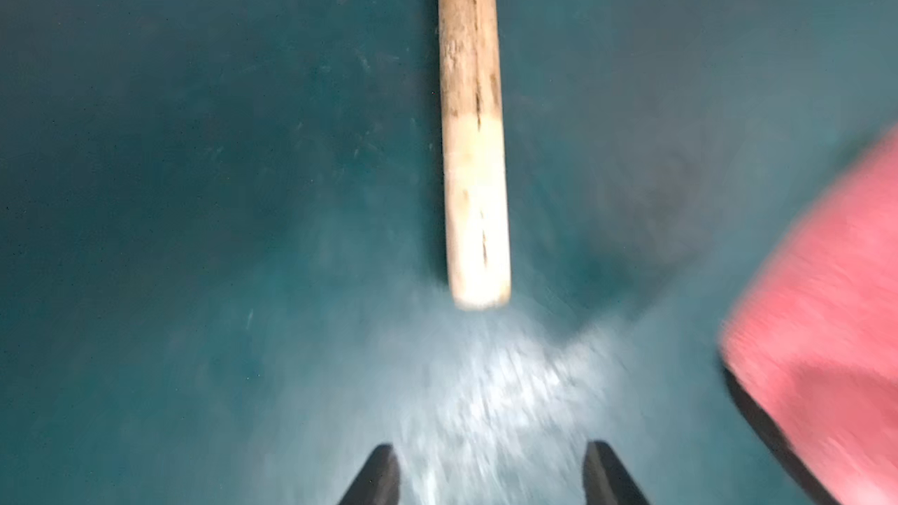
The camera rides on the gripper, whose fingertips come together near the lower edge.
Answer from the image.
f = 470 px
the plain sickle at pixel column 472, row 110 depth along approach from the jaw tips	10 cm
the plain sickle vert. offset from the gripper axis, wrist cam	4 cm up
